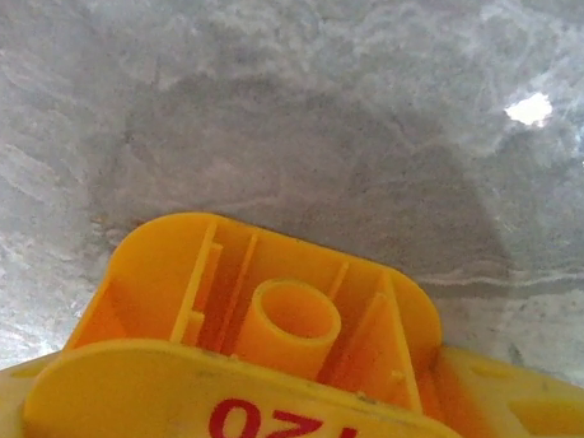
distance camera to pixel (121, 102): 3 inches
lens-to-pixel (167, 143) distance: 3 inches
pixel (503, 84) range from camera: 3 inches
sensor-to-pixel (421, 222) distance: 3 inches
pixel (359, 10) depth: 3 inches
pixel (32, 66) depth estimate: 3 inches
